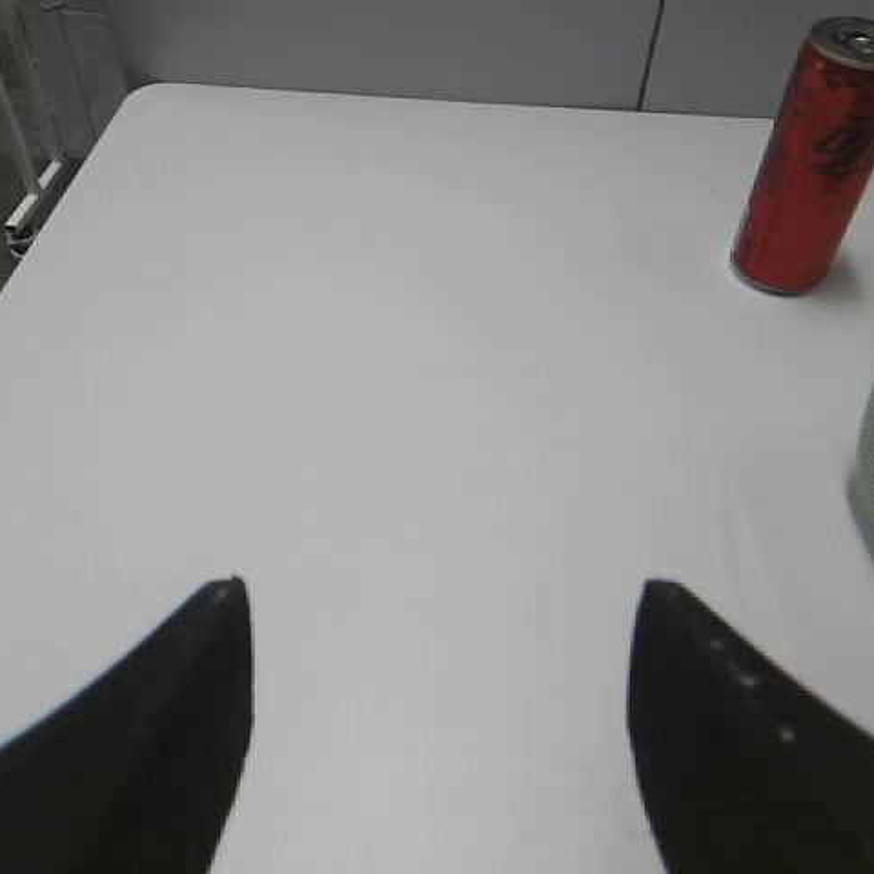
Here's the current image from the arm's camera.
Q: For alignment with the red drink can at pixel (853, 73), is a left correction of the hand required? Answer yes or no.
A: No.
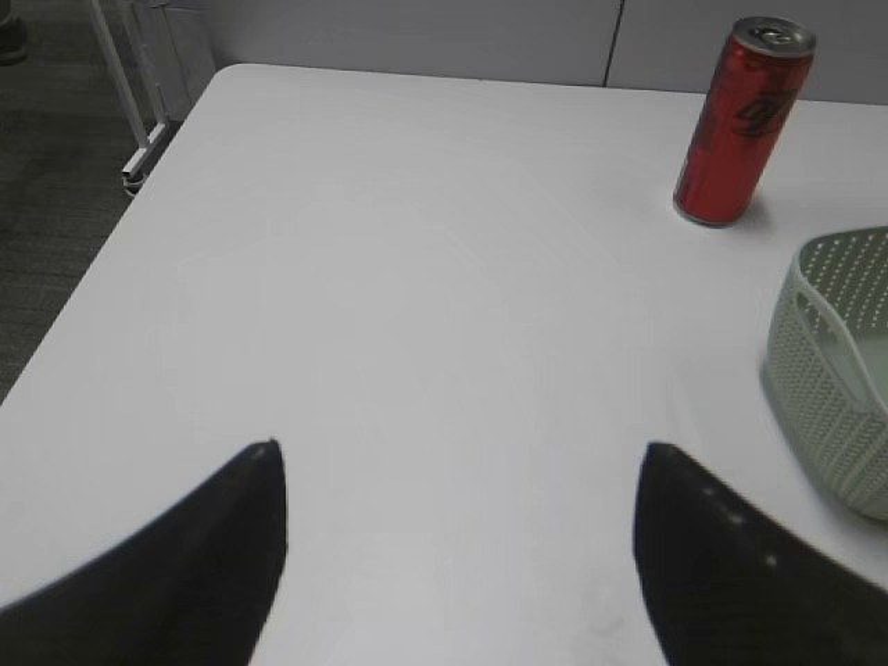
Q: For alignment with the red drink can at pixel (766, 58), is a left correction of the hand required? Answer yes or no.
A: No.
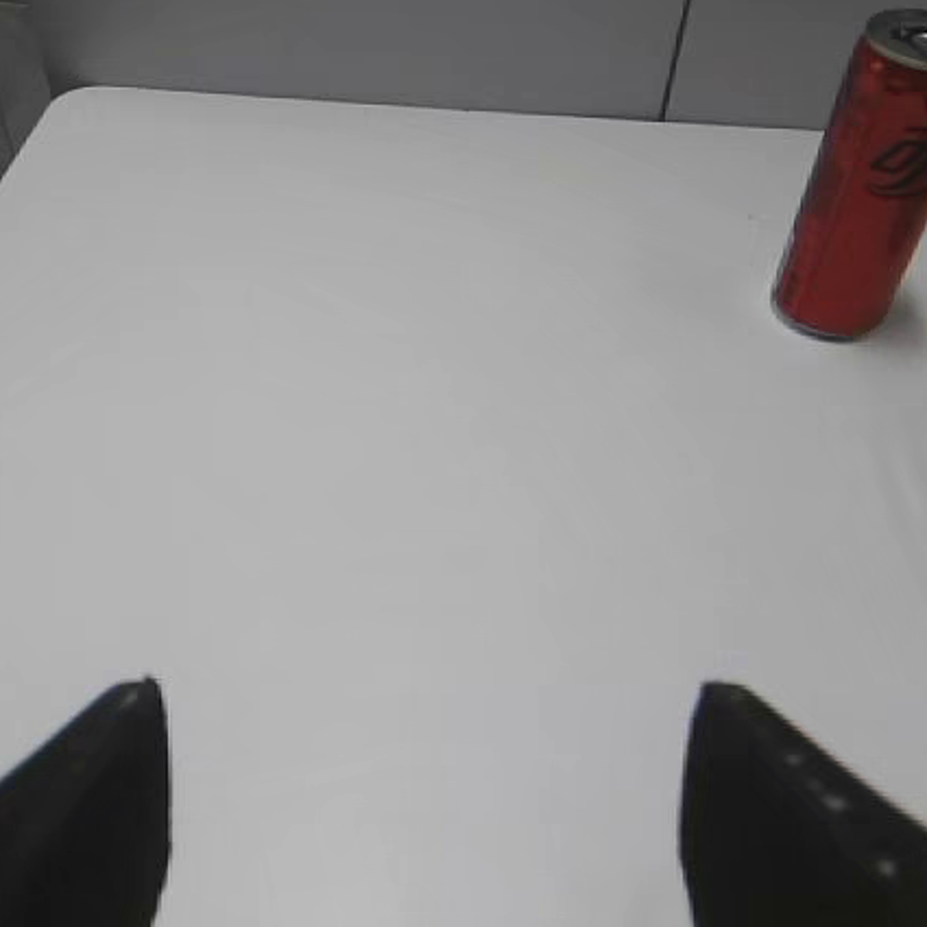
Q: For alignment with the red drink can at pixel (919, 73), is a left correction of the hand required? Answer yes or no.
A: No.
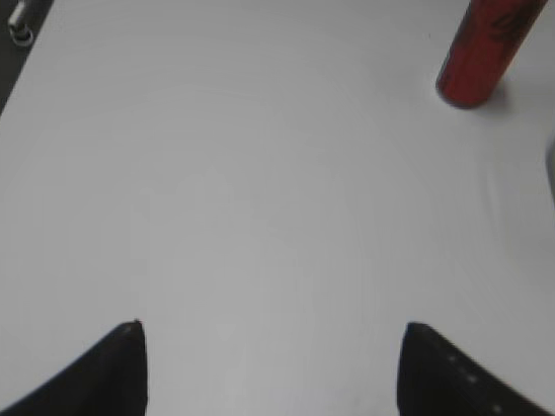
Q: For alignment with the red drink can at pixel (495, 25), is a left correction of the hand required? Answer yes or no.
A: No.
